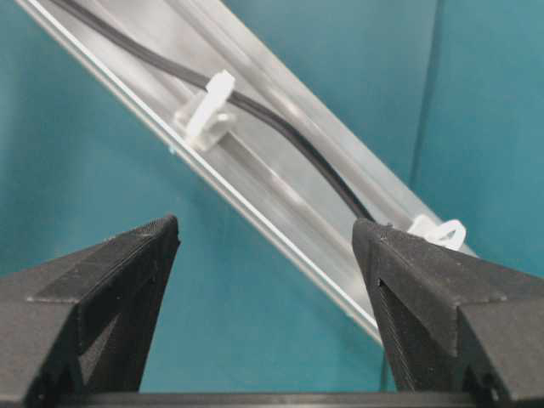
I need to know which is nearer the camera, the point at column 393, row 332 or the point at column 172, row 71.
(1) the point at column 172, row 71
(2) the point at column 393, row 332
2
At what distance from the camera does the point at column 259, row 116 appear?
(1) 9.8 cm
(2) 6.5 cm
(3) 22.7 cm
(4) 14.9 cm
3
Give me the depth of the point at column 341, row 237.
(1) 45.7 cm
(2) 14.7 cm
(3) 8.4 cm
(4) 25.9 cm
4
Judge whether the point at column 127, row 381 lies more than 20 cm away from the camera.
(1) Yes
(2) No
2
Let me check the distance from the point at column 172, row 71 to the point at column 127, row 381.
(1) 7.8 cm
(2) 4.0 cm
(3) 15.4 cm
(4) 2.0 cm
3
